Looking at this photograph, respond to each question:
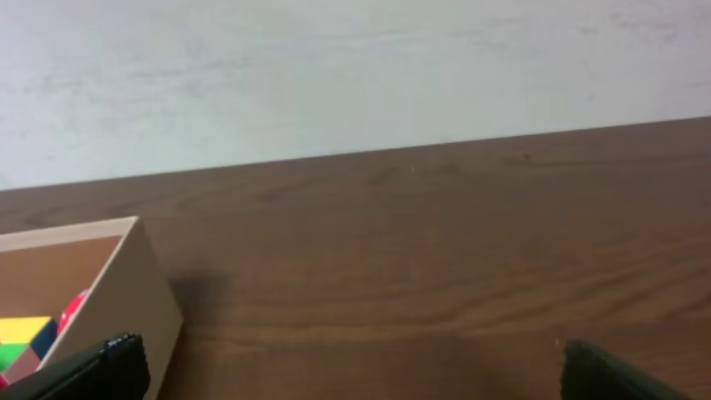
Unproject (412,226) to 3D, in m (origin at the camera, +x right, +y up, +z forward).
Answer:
(0.057, -0.027, 0.445)

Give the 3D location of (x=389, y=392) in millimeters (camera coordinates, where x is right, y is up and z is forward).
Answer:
(22, -125, 282)

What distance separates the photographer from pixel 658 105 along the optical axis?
58.6 centimetres

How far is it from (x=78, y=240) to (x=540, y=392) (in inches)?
12.98

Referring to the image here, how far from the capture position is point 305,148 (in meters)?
0.62

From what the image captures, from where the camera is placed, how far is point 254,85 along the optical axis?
0.57 metres

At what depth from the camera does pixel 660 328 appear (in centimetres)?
30.2

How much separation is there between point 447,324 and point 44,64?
0.59m

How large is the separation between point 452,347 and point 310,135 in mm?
380

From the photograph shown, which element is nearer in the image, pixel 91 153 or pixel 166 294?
pixel 166 294

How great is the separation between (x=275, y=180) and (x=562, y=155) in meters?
0.36

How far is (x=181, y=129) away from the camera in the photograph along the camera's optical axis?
605 millimetres

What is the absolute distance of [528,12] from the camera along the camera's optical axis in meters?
0.53

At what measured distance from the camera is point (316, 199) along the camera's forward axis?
0.52 meters

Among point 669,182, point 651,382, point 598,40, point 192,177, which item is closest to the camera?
point 651,382

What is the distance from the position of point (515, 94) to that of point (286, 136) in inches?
12.20

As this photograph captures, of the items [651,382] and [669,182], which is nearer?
[651,382]

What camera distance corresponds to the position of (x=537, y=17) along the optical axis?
53.3cm

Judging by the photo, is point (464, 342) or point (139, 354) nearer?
point (139, 354)

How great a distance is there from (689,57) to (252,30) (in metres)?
0.54

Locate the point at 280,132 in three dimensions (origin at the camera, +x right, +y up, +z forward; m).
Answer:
(-0.103, 0.092, 0.607)

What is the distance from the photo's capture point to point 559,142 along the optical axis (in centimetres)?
57.8

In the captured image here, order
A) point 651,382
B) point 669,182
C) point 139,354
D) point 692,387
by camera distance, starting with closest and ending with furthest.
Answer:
point 651,382 < point 139,354 < point 692,387 < point 669,182
